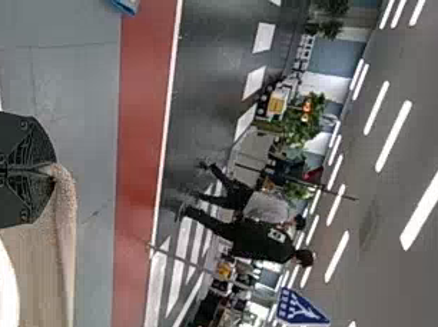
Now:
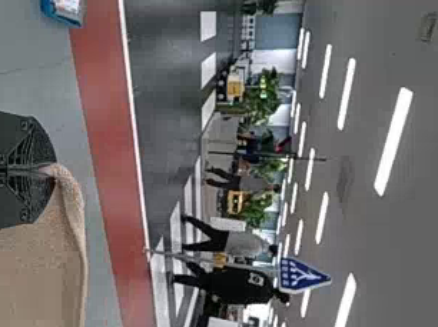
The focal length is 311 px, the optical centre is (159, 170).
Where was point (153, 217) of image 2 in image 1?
[165, 218]
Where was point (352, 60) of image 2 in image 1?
[408, 103]
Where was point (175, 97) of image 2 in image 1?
[213, 104]
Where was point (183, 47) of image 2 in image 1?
[233, 56]
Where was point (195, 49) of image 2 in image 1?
[244, 59]
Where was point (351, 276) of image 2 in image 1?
[353, 324]
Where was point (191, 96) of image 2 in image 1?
[230, 105]
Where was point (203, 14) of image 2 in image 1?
[262, 26]
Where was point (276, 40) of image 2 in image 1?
[332, 66]
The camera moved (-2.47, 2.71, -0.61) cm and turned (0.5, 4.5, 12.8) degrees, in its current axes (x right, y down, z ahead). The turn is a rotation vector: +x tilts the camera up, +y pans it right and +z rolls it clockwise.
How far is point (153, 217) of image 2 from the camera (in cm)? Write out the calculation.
In image 1: (165, 218)
Lens distortion: small
Without the rotation = (165, 218) rotated by (-0.5, -4.5, -12.8) degrees = (152, 221)
Disparity in y = 221 - 217 = 4 px, too small to triangulate
Estimated depth ~ 409.7 cm
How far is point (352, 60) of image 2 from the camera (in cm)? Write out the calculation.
In image 1: (408, 103)
Lens distortion: small
Without the rotation = (408, 103) rotated by (-0.5, -4.5, -12.8) degrees = (351, 62)
Disparity in y = 62 - 60 = 2 px, too small to triangulate
Estimated depth ~ 535.4 cm
